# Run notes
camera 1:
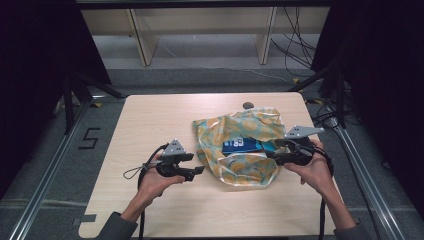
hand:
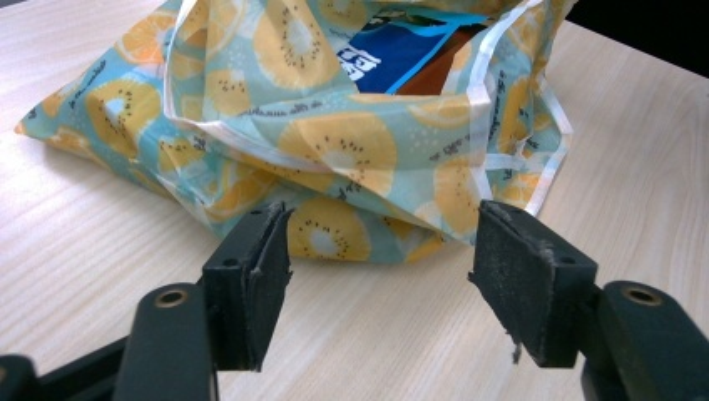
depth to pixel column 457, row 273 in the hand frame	212 mm.
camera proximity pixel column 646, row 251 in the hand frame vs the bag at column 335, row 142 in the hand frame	The bag at column 335, row 142 in the hand frame.
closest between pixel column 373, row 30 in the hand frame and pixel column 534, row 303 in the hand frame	Pixel column 534, row 303 in the hand frame.
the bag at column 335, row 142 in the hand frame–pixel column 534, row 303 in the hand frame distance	87 mm.
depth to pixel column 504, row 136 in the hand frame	177 mm.
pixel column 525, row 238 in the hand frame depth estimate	82 mm.
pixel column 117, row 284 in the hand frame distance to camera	185 mm.
